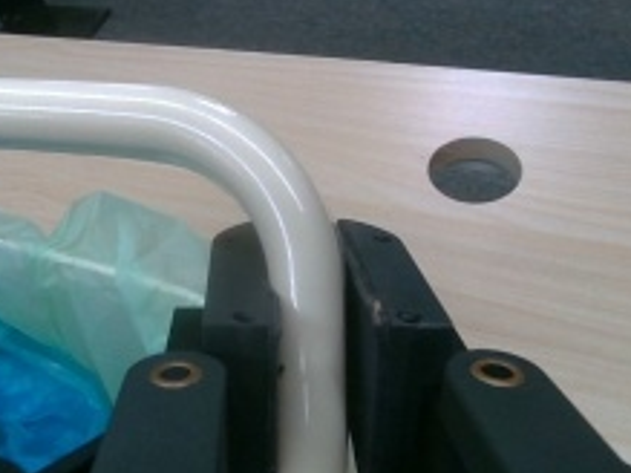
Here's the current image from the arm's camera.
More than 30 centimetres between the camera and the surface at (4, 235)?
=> no
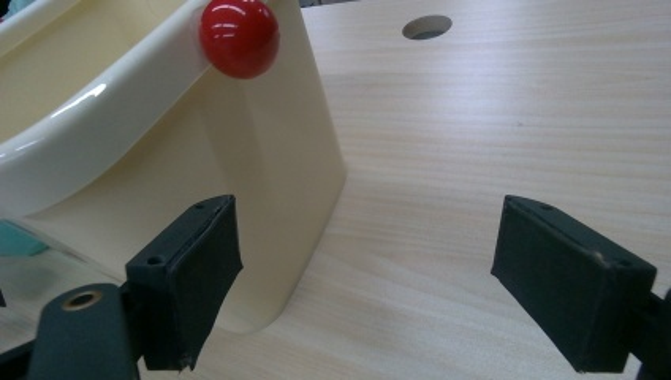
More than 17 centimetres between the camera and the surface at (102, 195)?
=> no
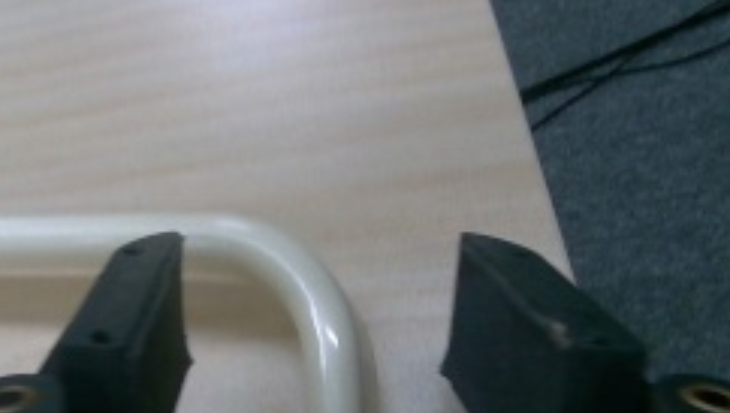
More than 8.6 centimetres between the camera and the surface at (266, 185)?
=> yes
